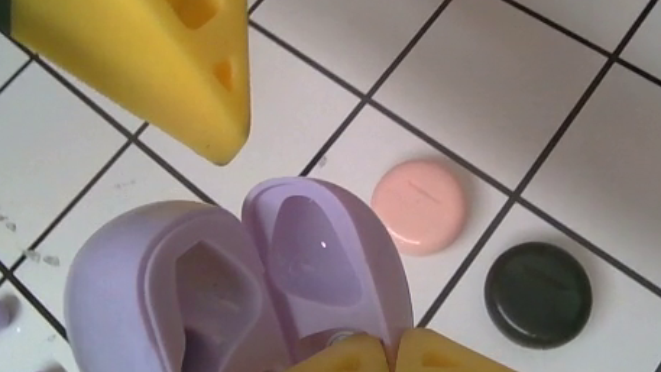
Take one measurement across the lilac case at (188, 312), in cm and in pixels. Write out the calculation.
Real span ≈ 4.9 cm
Endpoints: (75, 358), (387, 234)
Span in the image = √((387 − 75)² + (358 − 234)²) = 336 px
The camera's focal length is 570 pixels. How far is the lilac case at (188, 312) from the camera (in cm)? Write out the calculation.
Depth = focal length × real span / span in the image = 570 × 4.9 / 336 = 8.3 cm
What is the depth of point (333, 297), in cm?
8.8
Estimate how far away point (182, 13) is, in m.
0.11
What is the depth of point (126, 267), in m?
0.07
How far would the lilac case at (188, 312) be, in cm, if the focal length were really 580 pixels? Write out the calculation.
Depth = focal length × real span / span in the image = 580 × 4.9 / 336 = 8.5 cm
